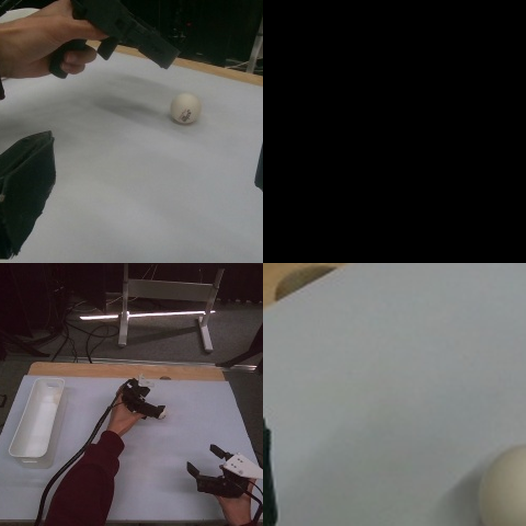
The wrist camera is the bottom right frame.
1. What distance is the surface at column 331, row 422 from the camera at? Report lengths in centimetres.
around 20.9 centimetres
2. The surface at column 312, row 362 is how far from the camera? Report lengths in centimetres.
around 23.1 centimetres
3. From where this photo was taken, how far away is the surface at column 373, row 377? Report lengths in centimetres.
around 22.5 centimetres
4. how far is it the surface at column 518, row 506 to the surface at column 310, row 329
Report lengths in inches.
around 5.8 inches
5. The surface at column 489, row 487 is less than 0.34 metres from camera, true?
yes
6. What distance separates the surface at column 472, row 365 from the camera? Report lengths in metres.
around 0.228 metres
